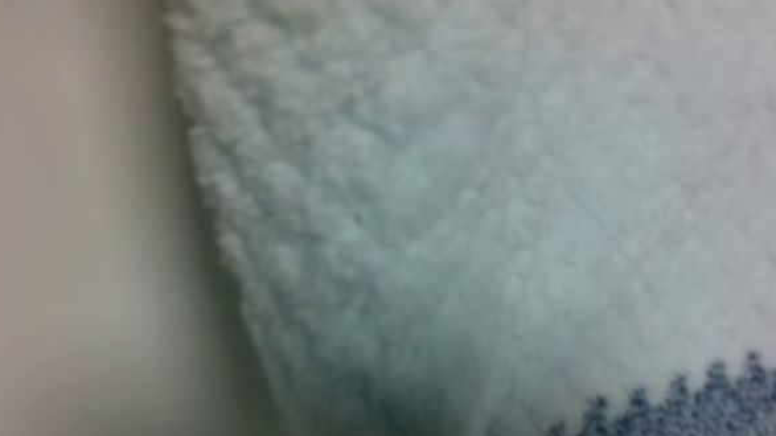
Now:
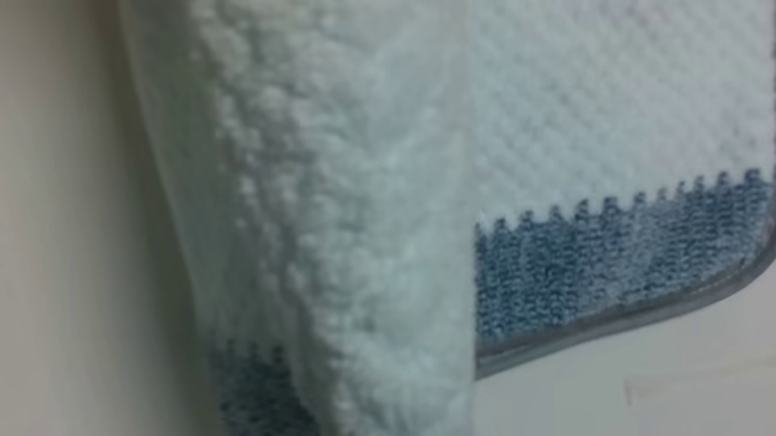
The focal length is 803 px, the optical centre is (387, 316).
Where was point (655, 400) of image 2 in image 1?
out of view
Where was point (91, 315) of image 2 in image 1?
[110, 412]
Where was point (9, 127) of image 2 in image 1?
[8, 147]
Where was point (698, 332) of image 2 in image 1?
out of view
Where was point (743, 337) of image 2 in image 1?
out of view
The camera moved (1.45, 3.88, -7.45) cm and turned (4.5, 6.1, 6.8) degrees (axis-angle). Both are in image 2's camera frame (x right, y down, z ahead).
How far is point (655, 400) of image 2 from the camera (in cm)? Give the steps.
Match in image 1: out of view, so can't triangulate
Depth by eye ≈ 28.8 cm
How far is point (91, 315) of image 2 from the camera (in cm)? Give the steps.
Match in image 1: (110, 412)
Lens distortion: small
Without the rotation = (110, 412) rotated by (-4.5, -6.1, -6.8) degrees = (24, 522)
Parallax in y = 522 - 315 = 207 px
Pixels from centre = 522 - 316 = 206 px
Depth = (focal length × move down - pixels from centre × move ahead) / parallax = (803 × 3.88 - 206 × (-7.45)) / 207 = (3115.64 - (-1534.7)) / 207 = 4650.34 / 207 = 22.5 cm
